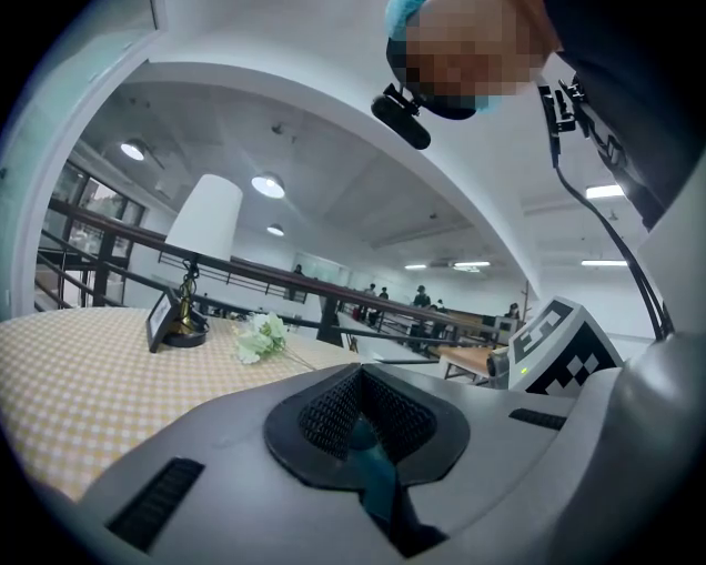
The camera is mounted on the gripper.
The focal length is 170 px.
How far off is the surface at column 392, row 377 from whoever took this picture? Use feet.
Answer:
0.3
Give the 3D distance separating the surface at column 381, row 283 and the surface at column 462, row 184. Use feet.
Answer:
14.4
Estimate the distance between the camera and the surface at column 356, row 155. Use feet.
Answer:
8.6
